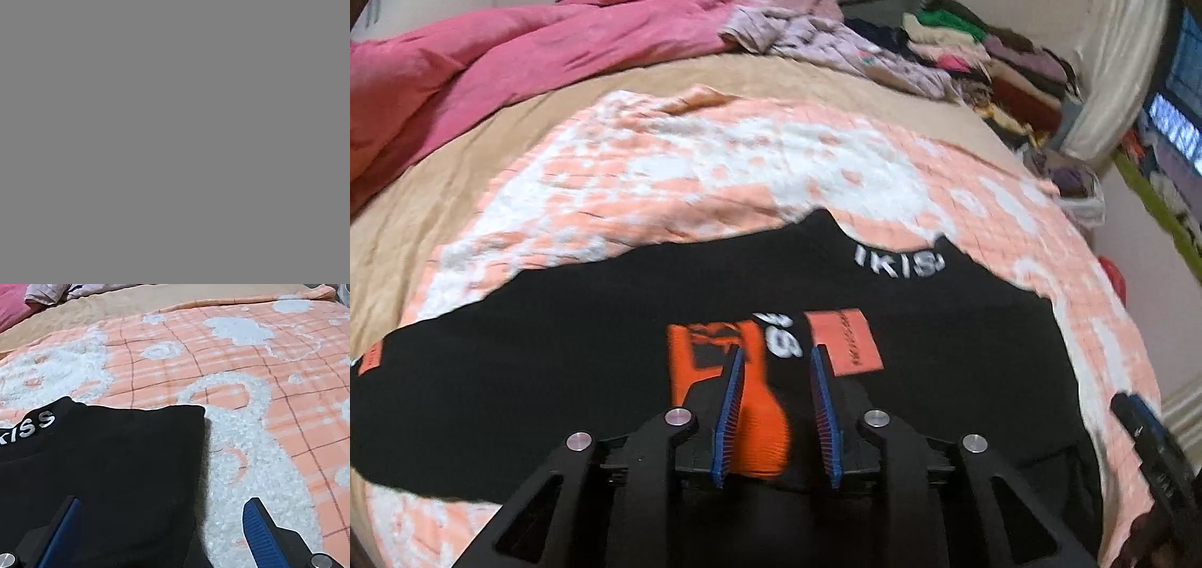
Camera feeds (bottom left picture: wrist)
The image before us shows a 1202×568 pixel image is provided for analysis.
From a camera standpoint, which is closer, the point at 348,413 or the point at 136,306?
the point at 348,413

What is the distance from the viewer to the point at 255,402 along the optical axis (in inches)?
10.95

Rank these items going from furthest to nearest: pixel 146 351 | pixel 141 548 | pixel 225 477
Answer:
1. pixel 146 351
2. pixel 225 477
3. pixel 141 548

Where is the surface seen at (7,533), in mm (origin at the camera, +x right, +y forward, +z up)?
(-127, 187, -82)

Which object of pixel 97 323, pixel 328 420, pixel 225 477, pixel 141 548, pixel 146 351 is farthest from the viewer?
pixel 97 323

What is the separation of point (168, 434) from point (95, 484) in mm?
73

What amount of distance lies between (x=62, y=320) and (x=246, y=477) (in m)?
0.657

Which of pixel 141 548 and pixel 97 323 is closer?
pixel 141 548

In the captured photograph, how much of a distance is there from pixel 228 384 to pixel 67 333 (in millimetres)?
389

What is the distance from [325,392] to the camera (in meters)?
0.277

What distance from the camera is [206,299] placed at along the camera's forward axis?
23.49 inches

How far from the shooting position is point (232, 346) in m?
0.387

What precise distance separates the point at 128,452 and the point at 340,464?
0.168 m

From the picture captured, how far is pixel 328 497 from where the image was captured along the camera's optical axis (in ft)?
0.585

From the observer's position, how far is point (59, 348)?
18.36 inches

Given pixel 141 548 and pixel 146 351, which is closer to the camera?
pixel 141 548

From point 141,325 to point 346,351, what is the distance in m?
0.350

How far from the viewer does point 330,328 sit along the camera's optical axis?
0.402 metres

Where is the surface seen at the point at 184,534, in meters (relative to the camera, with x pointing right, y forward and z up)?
(0.006, 0.170, -0.066)

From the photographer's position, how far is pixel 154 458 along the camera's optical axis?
0.226 metres

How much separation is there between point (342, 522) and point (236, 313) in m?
0.433

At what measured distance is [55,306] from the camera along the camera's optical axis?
33.49 inches

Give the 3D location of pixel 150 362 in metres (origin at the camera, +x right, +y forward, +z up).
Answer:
(-0.032, 0.384, 0.085)
